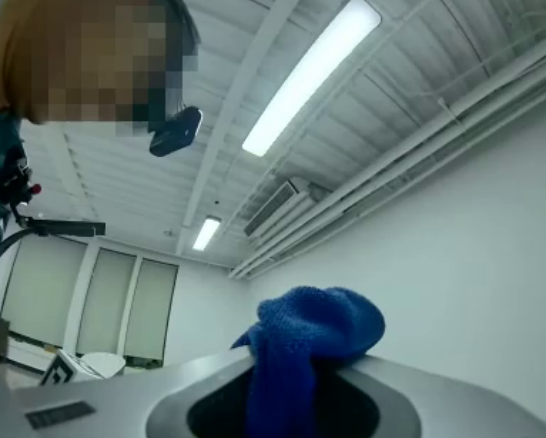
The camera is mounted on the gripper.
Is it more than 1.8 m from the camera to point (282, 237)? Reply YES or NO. YES
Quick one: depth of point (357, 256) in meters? 2.12
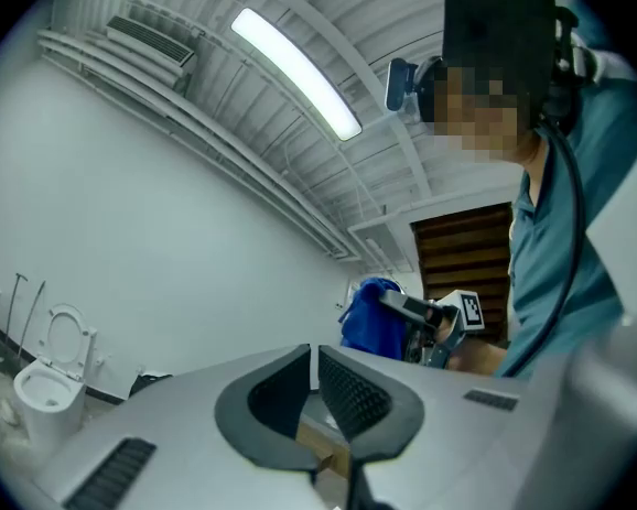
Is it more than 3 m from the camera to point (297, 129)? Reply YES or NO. NO
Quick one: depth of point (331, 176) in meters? 1.90
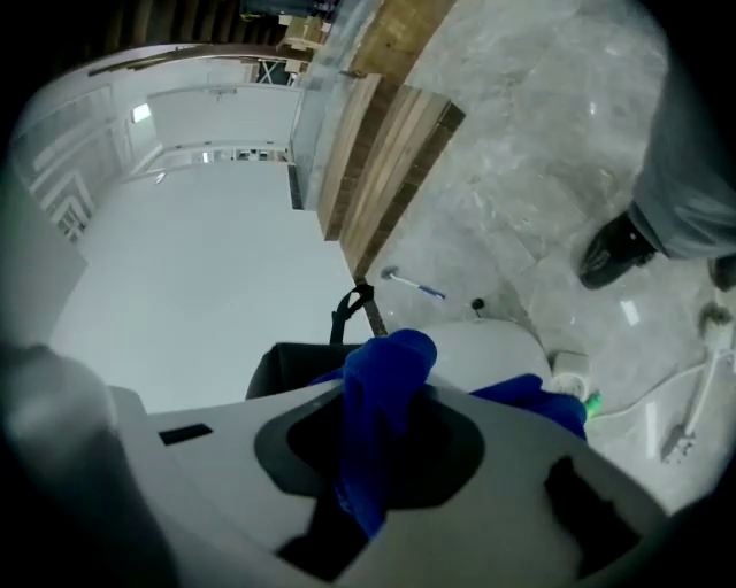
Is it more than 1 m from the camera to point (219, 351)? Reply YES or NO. NO
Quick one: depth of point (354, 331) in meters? 1.03
